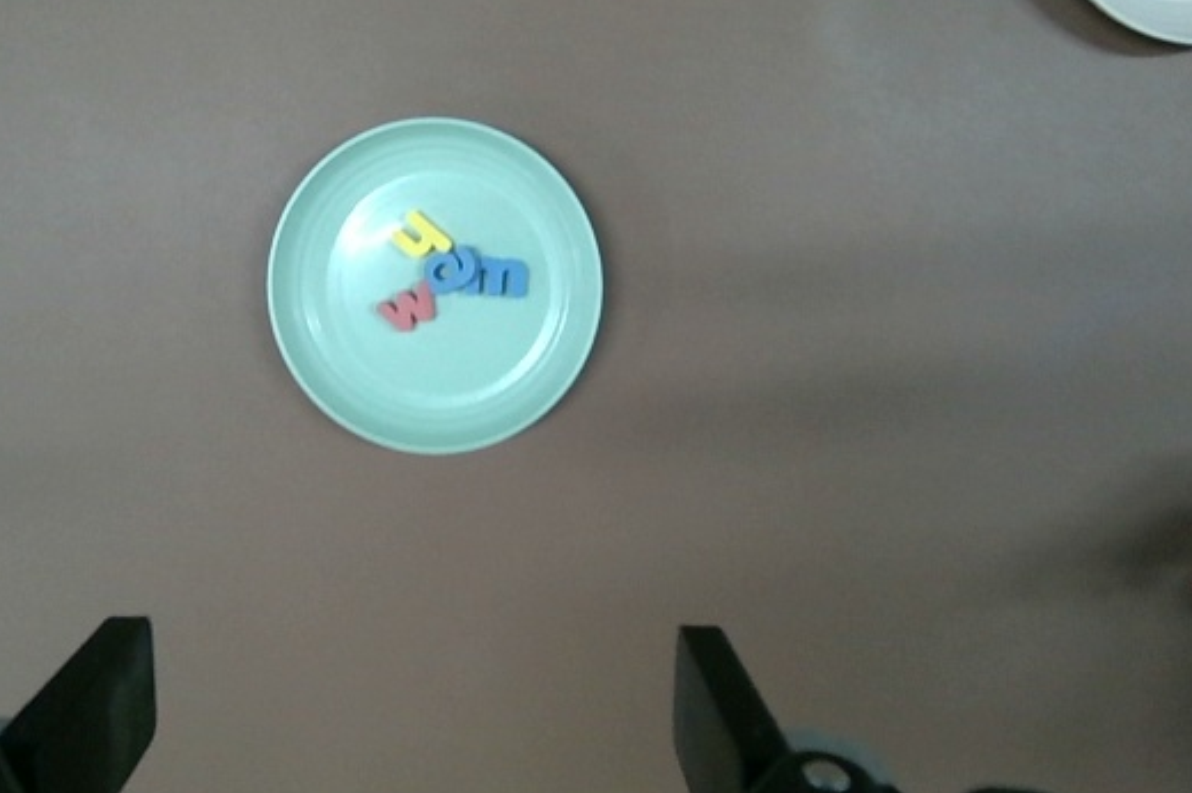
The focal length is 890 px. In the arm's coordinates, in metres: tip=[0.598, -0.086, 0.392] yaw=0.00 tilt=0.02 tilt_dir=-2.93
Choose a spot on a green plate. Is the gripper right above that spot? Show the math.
Green plate: pixel (473, 374)
Where the gripper would land: (471, 374)
Offset right in the image ≈ 0.001 m
Offset up in the image ≈ 0.000 m
Image right, in the arm's axes = (cos(yaw), sin(yaw)) = (cos(0.00), sin(0.00)) = (1.000, 0.000)
Image up, in the arm's axes = (-sin(yaw), cos(yaw)) = (0.000, 1.000)
Move = offset right × image right + offset up × image up = 0.001 × (1.000, 0.000) + 0.000 × (0.000, 1.000) = (0.001, 0.000) m
Goal = tip + move = (0.598, -0.086) + (0.001, 0.000) = (0.599, -0.086) m
Length of the move = √(0.001² + 0.000²) = 0.001 m
Lined up (within 0.02 m)? 0.001 < 0.02, so yes
